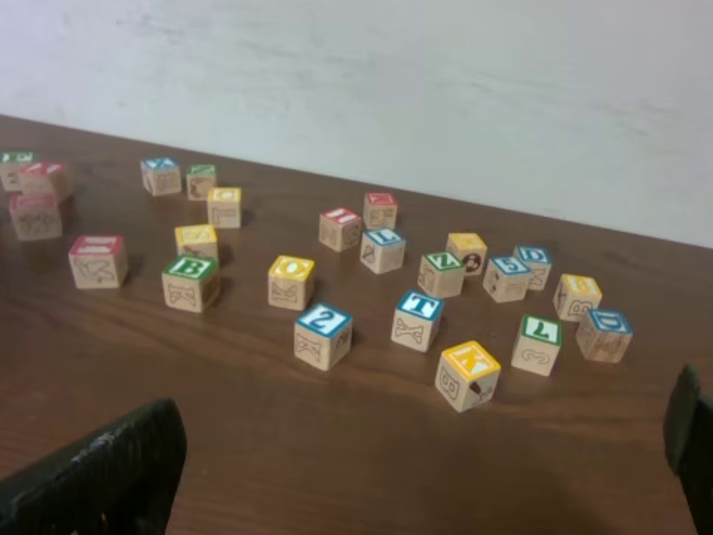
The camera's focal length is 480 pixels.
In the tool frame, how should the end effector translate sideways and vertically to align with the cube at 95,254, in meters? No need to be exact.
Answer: Left by 0.24 meters and down by 0.07 meters.
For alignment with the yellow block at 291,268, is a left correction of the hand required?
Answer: Yes.
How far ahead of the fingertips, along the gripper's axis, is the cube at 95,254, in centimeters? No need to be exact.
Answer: 25 centimeters.
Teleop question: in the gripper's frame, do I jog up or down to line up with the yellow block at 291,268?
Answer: Down.
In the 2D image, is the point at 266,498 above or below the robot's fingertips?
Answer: Below.
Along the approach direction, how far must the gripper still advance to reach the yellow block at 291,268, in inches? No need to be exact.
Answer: 11 inches.
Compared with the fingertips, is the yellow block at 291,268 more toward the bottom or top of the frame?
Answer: Top.
